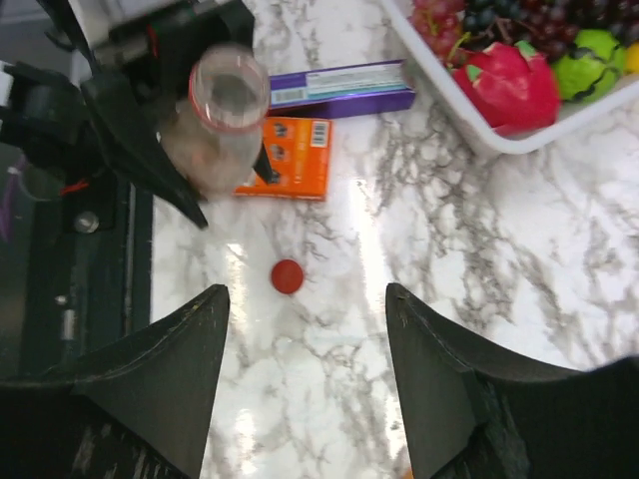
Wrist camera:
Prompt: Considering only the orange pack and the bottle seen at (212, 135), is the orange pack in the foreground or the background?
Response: the background

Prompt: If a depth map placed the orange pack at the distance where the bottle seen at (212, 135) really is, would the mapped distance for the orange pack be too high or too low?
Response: too low

